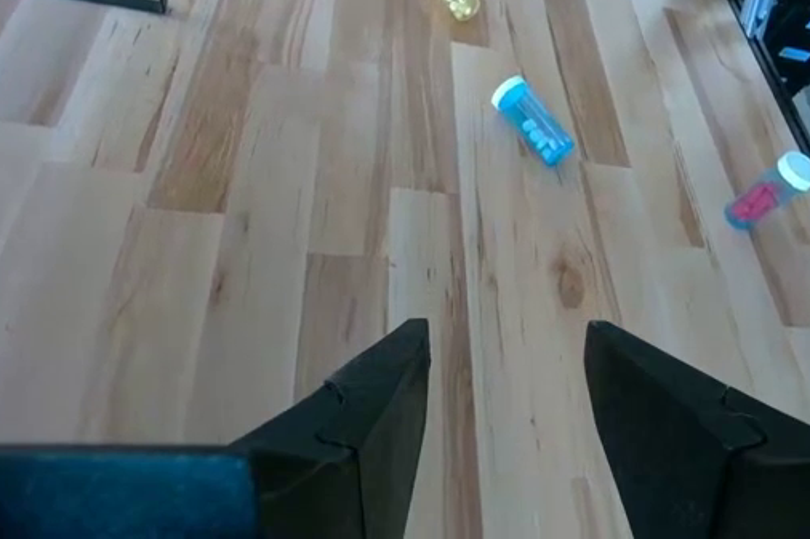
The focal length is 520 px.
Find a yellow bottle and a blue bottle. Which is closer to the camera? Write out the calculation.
Yellow bottle: pixel (468, 5), depth ~ 41.3 cm
Blue bottle: pixel (514, 98), depth ~ 35.7 cm
Comparison: 35.7 < 41.3
Answer: blue bottle
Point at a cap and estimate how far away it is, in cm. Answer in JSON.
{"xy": [797, 170], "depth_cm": 34.0}
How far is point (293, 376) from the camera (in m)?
0.247
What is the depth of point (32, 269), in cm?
23.7
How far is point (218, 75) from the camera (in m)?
0.320
